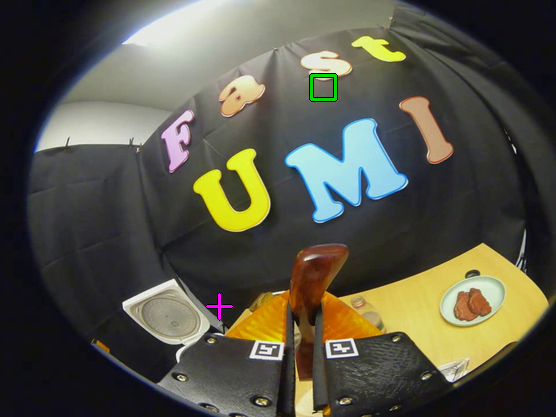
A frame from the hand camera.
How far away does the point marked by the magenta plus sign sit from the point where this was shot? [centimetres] 95.2
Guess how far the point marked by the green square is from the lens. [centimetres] 58.9
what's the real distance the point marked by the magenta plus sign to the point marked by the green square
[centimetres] 139.4
